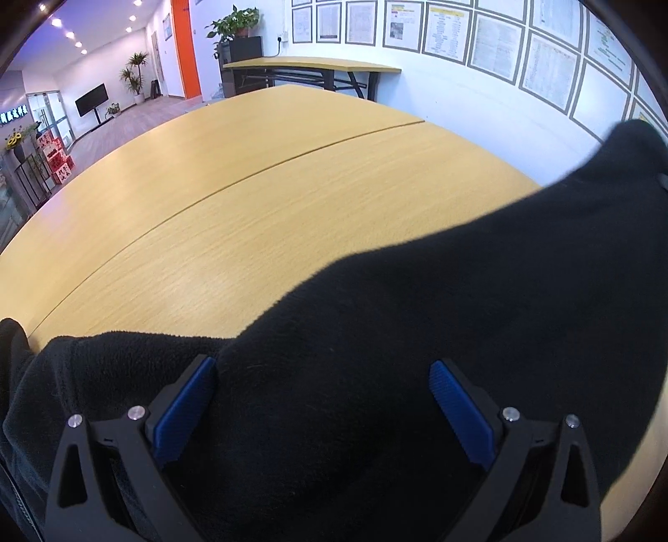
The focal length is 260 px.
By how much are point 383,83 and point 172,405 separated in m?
1.438

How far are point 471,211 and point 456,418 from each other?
179 mm

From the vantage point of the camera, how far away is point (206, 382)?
0.096m

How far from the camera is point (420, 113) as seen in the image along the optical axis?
0.962m

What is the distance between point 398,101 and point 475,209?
118.4 centimetres

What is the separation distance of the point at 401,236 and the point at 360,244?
0.104 ft

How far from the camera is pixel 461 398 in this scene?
0.262 ft

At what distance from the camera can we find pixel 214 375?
104mm

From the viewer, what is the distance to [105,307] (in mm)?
133

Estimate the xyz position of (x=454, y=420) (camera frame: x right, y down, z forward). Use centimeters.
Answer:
(5.1, 5.4, 8.2)

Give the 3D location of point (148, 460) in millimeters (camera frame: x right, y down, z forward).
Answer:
(-47, 47, 45)

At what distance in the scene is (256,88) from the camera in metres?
1.459

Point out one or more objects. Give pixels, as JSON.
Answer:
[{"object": "bare yellow table", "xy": [251, 199]}]

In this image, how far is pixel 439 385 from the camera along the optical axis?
0.101 meters

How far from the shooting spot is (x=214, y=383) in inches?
4.06
